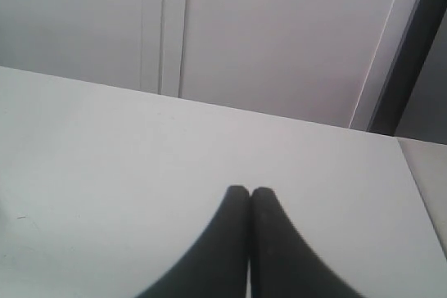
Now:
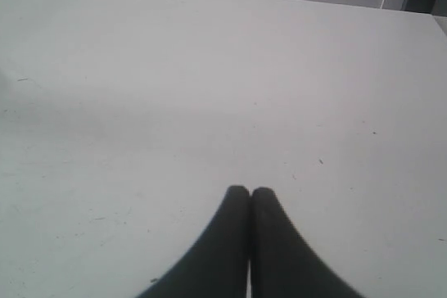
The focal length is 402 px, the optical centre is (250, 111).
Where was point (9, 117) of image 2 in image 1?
[7, 263]
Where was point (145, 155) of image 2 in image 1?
out of view
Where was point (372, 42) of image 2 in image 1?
[339, 170]
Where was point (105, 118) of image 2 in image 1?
[92, 265]
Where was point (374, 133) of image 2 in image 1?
hidden
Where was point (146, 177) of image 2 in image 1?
out of view
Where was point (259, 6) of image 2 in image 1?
[242, 123]
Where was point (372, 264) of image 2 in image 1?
out of view
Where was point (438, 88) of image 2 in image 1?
[393, 229]
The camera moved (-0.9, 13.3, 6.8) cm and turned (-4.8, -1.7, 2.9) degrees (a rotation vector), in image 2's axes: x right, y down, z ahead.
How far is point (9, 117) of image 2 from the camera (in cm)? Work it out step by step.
In image 1: (7, 263)
Lens distortion: small
Corrected for the turn = (7, 263) rotated by (4.8, 1.7, -2.9) degrees = (36, 235)
Shift in y = 235 - 117 = 118 px
Pixels from centre = 235 - 111 = 124 px
Depth = (focal length * move down - pixels from centre * move ahead) / shift = (402 * 13.3 - 124 * 6.8) / 118 = (5346.6 - 843.2) / 118 = 4503.4 / 118 = 38.2 cm
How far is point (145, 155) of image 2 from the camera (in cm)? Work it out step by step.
In image 1: out of view, so can't triangulate
Depth: about 36.5 cm
